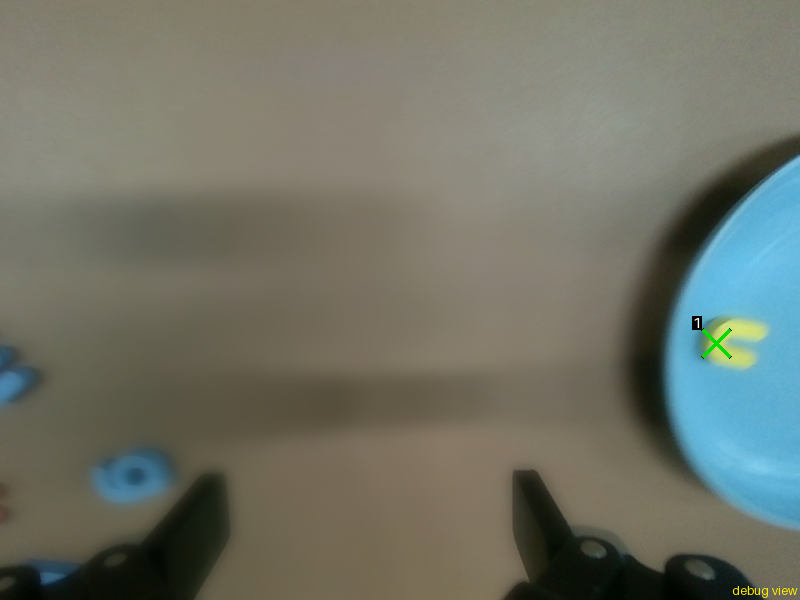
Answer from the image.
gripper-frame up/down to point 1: up: 3 cm
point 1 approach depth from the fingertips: 7 cm
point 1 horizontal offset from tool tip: right: 16 cm
